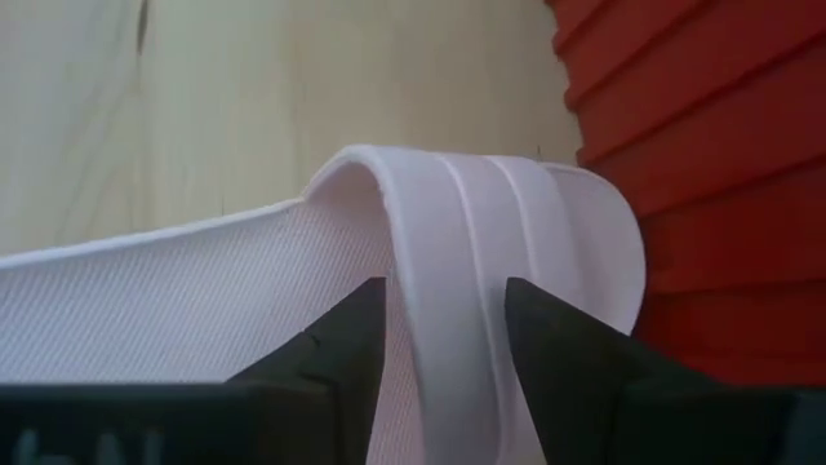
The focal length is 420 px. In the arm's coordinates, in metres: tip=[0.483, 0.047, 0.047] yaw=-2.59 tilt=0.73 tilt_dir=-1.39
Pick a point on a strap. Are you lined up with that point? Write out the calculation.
Strap: at (452, 260)
Spot straight below the gripper: (452, 303)
Gap right in the image ~ -0.004 m
Gap up in the image ~ 0.009 m
Image right, in the arm's axes = (cos(yaw), sin(yaw)) = (cos(-2.59), sin(-2.59)) = (-0.852, -0.524)
Image up, in the arm's axes = (-sin(yaw), cos(yaw)) = (0.524, -0.852)
Move = gap right * image right + gap up * image up = -0.004 * (-0.852, -0.524) + 0.009 * (0.524, -0.852) = (0.008, -0.006) m
New position = tip + move = (0.483, 0.047) + (0.008, -0.006) = (0.491, 0.041) m
Length of the move = sqrt(0.008**2 + (-0.006)**2) = 0.010 m
Lined up (within 0.02 m)? 0.010 < 0.02, so yes
